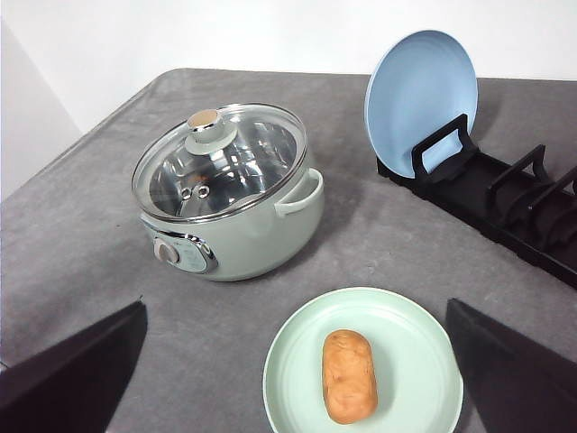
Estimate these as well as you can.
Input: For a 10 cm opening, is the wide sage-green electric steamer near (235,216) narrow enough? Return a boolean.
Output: false
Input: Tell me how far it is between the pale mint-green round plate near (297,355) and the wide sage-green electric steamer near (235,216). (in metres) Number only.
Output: 0.171
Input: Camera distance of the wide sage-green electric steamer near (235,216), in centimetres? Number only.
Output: 46.4
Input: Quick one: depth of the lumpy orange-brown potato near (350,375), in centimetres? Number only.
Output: 38.6
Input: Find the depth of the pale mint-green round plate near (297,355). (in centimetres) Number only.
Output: 45.8
